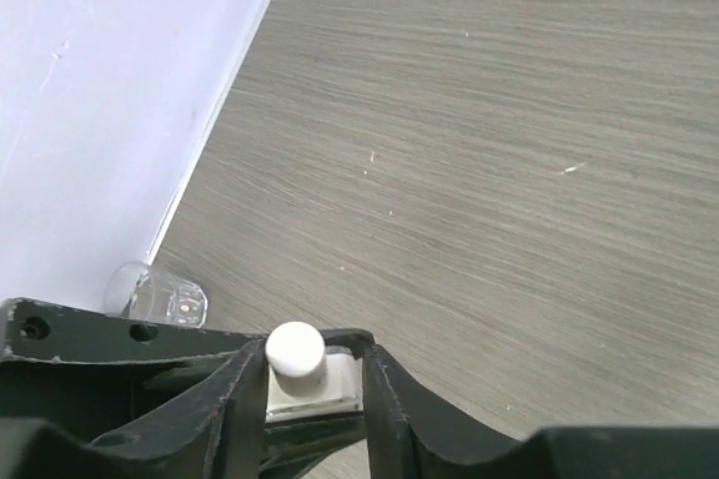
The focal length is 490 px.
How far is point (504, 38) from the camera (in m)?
0.447
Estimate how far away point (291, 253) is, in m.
0.530
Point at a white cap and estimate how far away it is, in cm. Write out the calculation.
Pixel: (296, 343)
Edge pixels: (266, 351), (323, 351)
Apparent size = 323 − 266 = 57 px
True size ≈ 1.7 cm
Depth = focal length × true size / apparent size = 490 × 1.7 / 57 = 14.6 cm
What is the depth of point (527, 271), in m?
0.404
